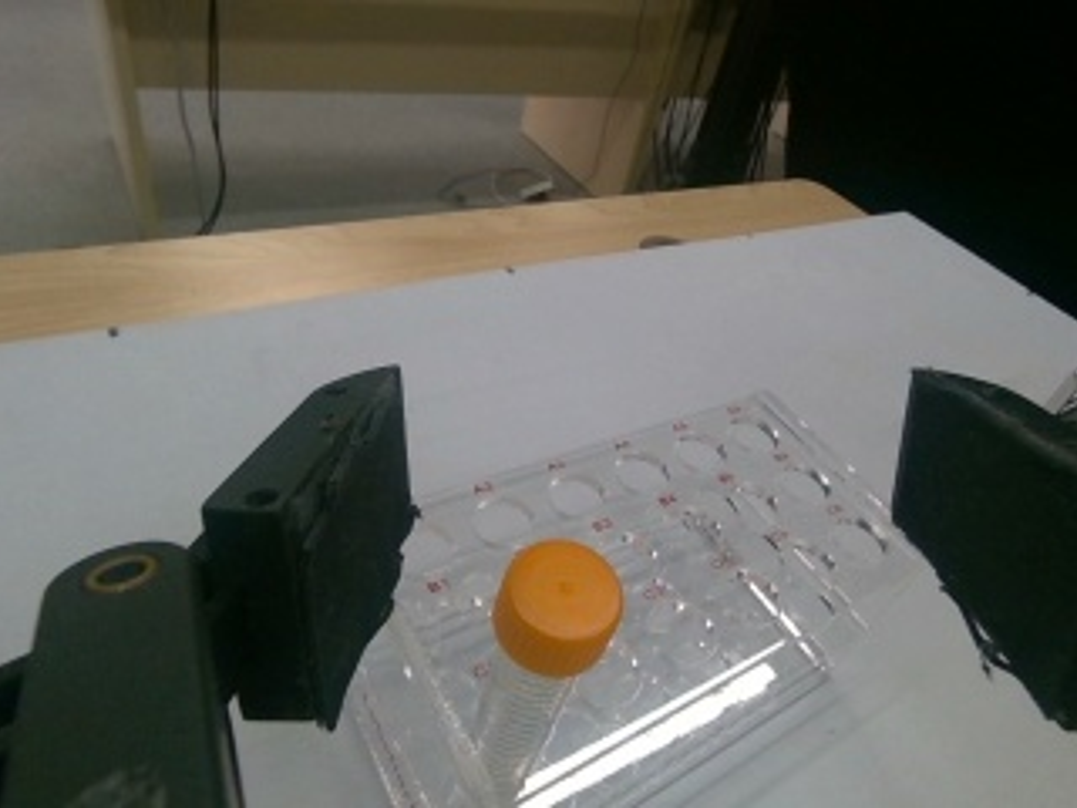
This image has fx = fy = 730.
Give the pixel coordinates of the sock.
I don't see the sock anywhere in the frame.

